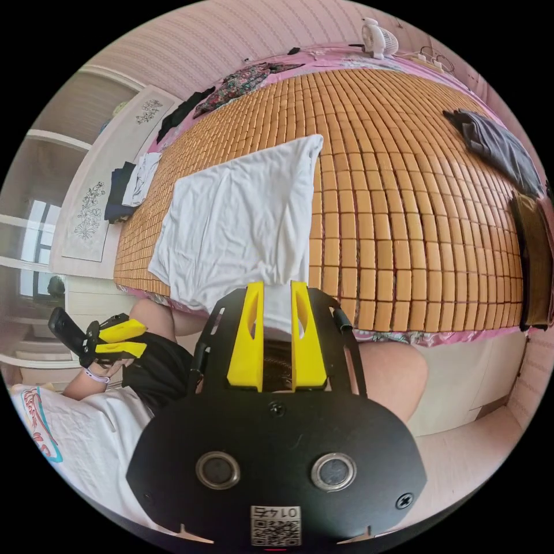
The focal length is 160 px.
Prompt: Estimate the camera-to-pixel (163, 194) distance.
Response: 466mm

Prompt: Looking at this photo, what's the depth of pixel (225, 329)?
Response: 79mm

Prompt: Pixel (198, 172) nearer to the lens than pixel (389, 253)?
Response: No

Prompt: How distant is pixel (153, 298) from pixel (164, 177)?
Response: 501mm

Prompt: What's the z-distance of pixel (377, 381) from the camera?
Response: 132mm

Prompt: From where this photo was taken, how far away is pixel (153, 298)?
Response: 442mm

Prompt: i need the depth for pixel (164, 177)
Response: 495mm

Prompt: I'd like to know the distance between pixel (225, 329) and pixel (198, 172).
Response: 474mm

